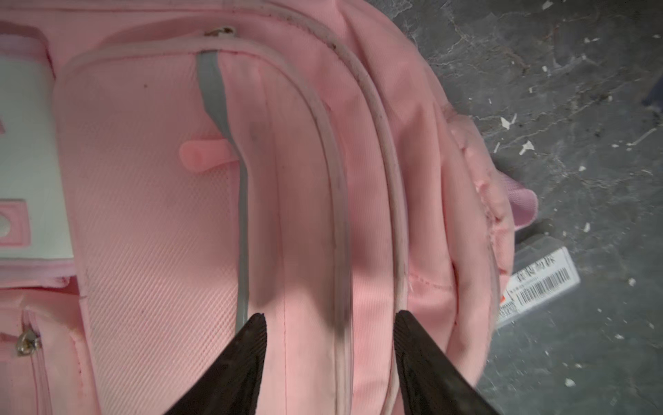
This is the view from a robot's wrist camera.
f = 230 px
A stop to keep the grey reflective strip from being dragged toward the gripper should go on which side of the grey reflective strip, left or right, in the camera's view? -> Right.
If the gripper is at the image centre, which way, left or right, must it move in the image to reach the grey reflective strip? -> Left.
